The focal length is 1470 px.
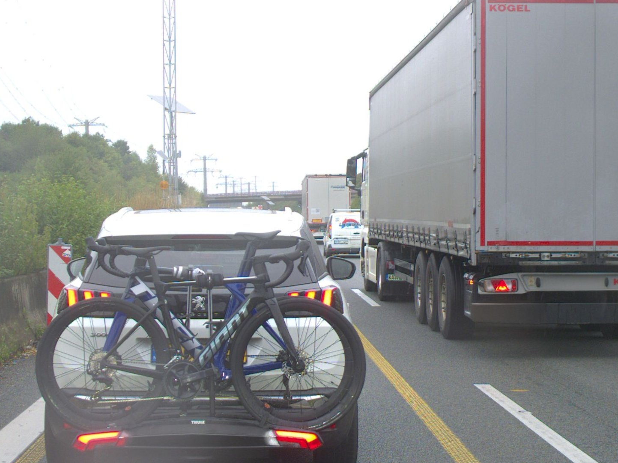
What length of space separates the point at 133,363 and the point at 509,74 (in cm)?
824

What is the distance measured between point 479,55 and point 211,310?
319 inches

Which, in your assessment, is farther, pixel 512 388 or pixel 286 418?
pixel 512 388

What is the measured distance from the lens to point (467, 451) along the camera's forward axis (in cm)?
964

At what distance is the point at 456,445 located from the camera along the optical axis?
9.91 meters

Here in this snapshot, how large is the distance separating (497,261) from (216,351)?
8.54 meters

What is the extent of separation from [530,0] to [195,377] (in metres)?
9.00

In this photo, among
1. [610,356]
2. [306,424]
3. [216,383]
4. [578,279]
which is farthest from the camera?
[578,279]

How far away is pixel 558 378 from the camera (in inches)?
559

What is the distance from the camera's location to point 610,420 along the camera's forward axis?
11.1 m

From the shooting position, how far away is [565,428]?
10690 mm

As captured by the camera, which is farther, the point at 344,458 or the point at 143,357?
the point at 143,357

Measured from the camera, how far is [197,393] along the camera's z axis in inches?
281

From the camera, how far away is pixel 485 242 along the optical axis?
615 inches

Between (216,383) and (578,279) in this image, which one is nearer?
(216,383)

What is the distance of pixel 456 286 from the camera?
1838cm

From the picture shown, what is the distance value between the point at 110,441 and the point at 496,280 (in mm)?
8754

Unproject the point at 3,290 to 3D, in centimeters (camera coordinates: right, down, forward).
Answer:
(-323, 62, 1543)

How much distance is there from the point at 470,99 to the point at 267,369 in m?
8.05

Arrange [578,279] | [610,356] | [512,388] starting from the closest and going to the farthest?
[512,388]
[610,356]
[578,279]

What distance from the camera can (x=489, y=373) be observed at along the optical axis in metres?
14.7

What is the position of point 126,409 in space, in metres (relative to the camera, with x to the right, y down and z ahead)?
(-0.91, 0.88, 7.29)

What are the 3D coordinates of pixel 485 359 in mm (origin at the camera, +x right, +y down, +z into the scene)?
(1922, 1386, 16062)
